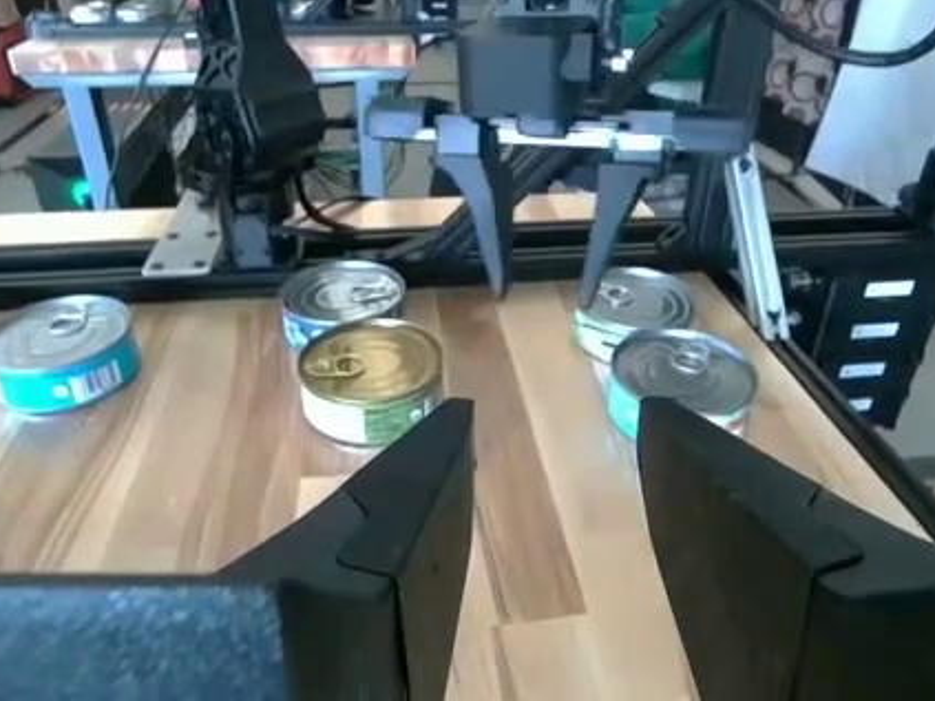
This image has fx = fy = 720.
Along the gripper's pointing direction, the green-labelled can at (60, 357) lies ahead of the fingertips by 28.7 cm.
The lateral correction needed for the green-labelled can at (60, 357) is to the left.
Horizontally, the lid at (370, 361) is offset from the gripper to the left.
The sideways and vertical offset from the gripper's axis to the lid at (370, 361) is 8.7 cm left and 11.8 cm down.
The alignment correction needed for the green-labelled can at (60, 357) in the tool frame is 27.0 cm left and 11.5 cm down.
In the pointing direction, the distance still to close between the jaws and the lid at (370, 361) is 29.0 cm.
